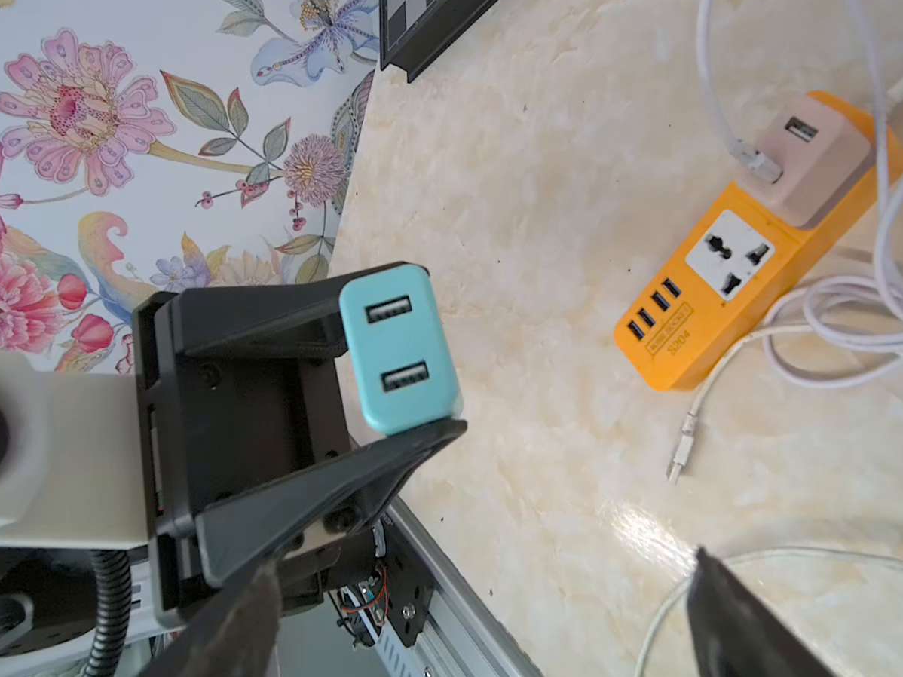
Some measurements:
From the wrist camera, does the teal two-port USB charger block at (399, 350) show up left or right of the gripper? left
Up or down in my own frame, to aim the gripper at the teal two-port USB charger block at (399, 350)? up
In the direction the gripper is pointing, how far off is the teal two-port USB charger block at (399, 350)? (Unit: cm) 4.6 cm
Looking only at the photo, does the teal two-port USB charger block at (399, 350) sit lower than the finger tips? no
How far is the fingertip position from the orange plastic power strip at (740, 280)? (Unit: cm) 21.8 cm
